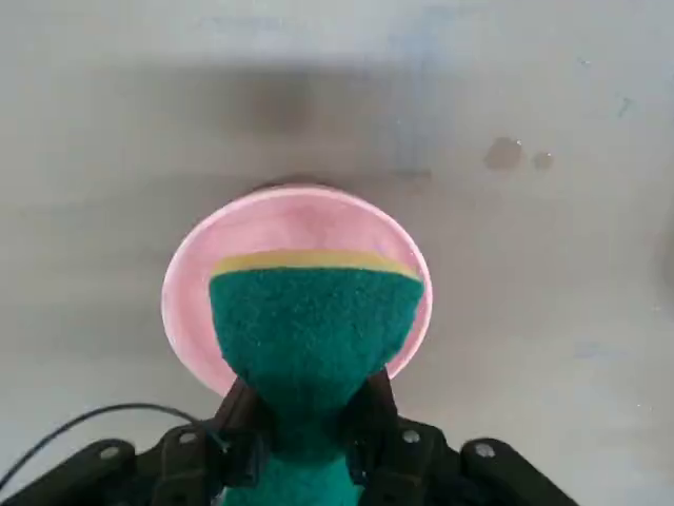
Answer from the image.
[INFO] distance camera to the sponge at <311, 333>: 12 centimetres
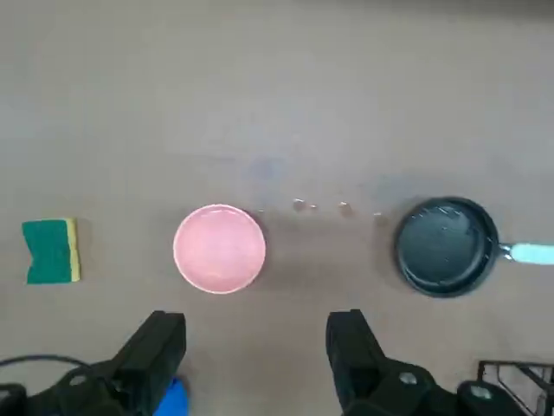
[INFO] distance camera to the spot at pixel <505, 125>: 53 centimetres
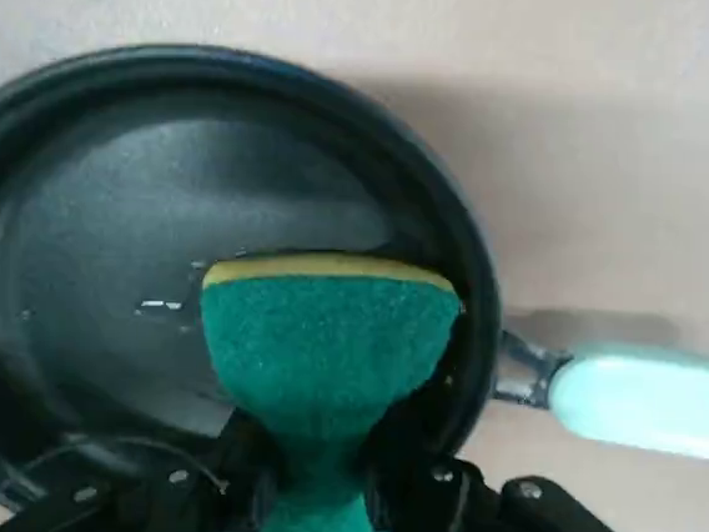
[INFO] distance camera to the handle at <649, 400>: 13 centimetres
